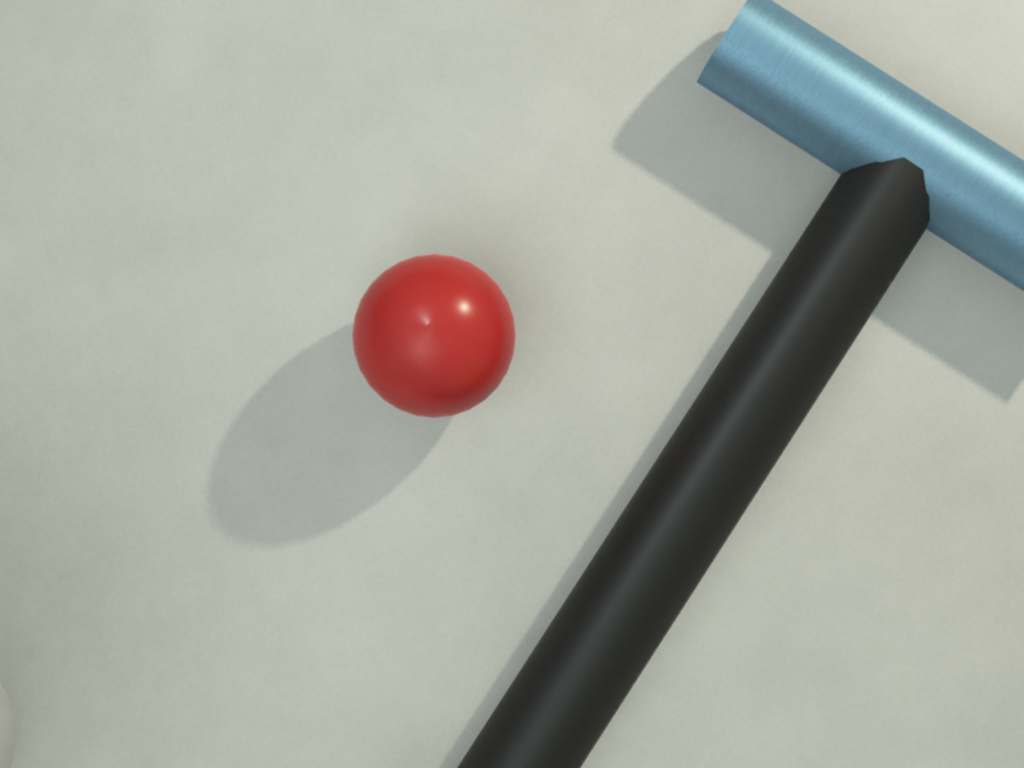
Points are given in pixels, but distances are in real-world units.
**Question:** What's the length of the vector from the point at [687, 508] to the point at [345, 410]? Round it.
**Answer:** approx 4 inches

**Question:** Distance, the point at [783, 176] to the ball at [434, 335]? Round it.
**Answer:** roughly 4 inches

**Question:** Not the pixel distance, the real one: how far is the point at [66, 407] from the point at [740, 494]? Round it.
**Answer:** About 7 inches, straight-line.

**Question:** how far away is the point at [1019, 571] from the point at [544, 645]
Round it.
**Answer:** Close to 5 inches.

